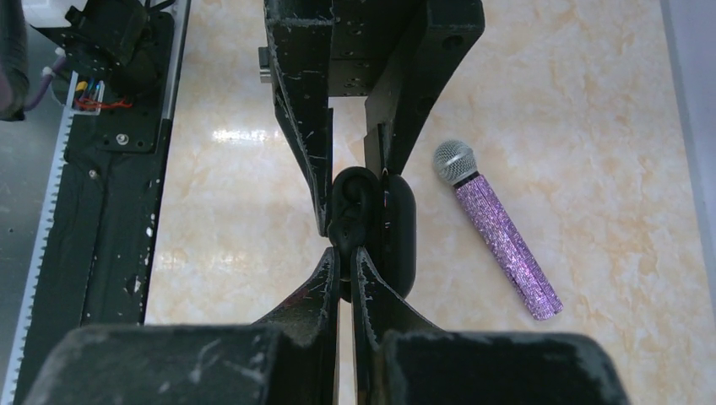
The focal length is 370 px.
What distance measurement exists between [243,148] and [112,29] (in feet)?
0.580

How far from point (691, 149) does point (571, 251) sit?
24.7 cm

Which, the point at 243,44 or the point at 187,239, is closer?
the point at 187,239

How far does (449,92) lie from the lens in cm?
50.3

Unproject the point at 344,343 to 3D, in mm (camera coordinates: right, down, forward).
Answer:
(-3, 33, 88)

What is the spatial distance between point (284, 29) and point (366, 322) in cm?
9.2

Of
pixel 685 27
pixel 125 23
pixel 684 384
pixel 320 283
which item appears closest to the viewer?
pixel 320 283

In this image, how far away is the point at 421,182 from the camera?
473 millimetres

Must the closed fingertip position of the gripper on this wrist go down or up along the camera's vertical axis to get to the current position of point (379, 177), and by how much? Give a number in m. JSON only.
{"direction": "up", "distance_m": 0.034}

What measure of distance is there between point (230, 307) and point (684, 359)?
562mm

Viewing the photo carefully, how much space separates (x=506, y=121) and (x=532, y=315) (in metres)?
0.258

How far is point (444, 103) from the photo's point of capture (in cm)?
49.8

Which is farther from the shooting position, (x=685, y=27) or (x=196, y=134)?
(x=685, y=27)

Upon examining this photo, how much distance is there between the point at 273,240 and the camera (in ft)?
1.457

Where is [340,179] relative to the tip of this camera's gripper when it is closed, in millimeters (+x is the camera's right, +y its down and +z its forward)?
(-4, -33, 26)

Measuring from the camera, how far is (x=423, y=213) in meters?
0.465

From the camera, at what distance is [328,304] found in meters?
0.089

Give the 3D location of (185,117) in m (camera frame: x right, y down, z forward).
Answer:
(-0.223, -0.112, 0.467)

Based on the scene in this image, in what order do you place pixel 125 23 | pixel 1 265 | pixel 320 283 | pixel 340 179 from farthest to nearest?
pixel 1 265 > pixel 125 23 > pixel 340 179 > pixel 320 283

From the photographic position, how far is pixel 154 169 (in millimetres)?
450

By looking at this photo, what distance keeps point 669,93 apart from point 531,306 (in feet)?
1.292

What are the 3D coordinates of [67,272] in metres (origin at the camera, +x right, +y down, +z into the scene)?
(-0.333, 0.077, 0.413)

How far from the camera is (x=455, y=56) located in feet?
0.441

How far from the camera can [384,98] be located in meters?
0.173

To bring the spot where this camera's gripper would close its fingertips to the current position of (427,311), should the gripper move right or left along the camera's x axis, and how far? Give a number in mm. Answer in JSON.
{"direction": "right", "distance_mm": 88}

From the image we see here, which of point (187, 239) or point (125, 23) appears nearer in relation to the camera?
point (125, 23)

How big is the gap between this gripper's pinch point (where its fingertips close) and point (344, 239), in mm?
23
